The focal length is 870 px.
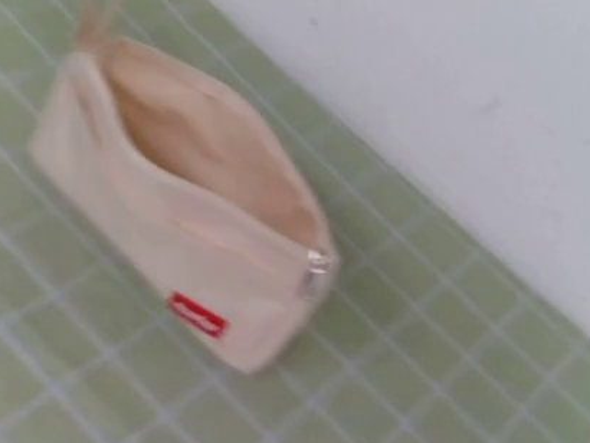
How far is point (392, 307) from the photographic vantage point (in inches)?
23.66

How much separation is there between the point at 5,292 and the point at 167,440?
12.6 cm

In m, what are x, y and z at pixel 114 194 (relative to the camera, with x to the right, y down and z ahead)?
(-0.101, -0.015, 0.486)

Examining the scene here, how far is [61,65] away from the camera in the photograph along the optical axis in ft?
2.008

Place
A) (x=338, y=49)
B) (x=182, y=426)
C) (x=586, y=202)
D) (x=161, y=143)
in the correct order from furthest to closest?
(x=338, y=49) → (x=586, y=202) → (x=161, y=143) → (x=182, y=426)

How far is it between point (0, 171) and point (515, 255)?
0.375m

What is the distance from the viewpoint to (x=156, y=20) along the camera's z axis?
0.679 m

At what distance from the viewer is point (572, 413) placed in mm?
604

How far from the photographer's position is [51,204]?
0.539 metres

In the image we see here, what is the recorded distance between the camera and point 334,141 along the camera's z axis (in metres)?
0.676

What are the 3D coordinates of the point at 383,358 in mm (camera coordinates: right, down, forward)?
(58, 90, 570)

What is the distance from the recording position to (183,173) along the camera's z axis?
55.4cm

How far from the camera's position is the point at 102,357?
19.36 inches

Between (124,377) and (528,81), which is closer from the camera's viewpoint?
(124,377)

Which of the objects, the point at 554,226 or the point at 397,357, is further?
the point at 554,226

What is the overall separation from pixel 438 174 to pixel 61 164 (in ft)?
0.961

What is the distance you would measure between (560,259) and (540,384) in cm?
9.6

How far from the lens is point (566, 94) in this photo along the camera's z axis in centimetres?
58.8

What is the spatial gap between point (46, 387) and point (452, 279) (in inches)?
12.08

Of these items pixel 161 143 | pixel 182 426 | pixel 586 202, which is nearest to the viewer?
pixel 182 426

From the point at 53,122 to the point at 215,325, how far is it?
6.11 inches

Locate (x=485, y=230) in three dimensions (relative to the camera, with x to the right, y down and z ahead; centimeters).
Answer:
(14.5, 0.7, 67.3)

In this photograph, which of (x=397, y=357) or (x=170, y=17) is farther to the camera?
(x=170, y=17)
